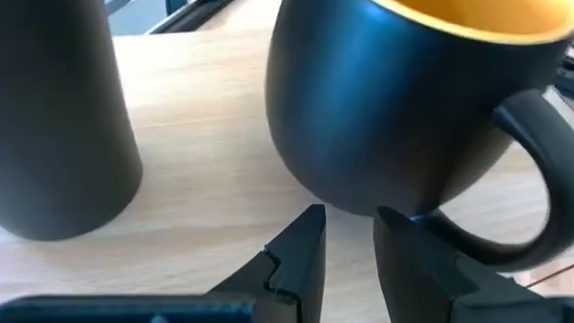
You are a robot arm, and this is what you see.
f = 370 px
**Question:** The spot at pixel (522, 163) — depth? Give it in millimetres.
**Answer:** Somewhere near 210mm.

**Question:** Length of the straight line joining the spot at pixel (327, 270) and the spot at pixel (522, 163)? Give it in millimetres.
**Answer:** About 142mm.

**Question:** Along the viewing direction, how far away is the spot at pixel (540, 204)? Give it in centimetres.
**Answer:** Around 19.4cm.

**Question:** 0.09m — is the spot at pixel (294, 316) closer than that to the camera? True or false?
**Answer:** true

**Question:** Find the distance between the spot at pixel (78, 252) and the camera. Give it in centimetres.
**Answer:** It's about 15.7cm away.

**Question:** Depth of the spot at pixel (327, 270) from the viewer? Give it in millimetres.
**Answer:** Estimated at 161mm.

